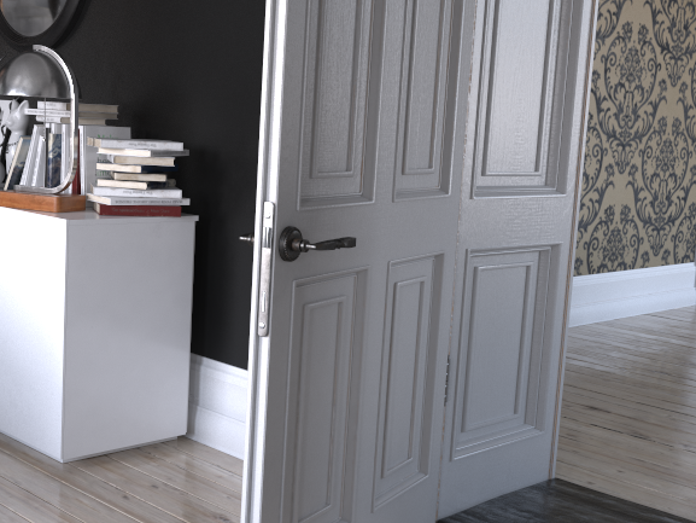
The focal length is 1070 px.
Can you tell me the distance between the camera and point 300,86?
7.72 feet

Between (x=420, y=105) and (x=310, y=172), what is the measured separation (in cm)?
61

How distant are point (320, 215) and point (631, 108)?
5317 mm

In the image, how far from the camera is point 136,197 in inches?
152

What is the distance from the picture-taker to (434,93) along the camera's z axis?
3038 mm

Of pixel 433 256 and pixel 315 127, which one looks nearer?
pixel 315 127

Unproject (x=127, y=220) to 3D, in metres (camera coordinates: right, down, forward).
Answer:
(-0.78, -0.14, 3.74)

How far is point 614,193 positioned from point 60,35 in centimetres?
411

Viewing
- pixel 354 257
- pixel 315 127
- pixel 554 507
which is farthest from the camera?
pixel 554 507

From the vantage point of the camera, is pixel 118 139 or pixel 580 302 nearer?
pixel 118 139

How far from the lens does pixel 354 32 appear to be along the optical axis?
2581 mm

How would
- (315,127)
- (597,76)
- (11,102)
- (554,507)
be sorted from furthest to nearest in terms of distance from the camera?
(597,76) > (11,102) > (554,507) > (315,127)

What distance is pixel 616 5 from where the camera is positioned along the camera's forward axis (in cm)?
703

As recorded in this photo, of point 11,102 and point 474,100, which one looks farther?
point 11,102

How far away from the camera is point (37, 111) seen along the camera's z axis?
13.8 feet

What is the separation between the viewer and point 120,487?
141 inches

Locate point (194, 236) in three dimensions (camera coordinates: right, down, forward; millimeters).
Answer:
(-576, -95, 3997)

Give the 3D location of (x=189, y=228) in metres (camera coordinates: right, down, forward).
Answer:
(-0.59, -0.12, 3.95)

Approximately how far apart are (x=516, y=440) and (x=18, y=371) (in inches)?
70.7

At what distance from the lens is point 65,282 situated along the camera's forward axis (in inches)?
141

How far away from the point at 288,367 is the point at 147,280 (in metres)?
1.53

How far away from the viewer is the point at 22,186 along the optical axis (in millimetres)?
3907

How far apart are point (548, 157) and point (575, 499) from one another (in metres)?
1.17
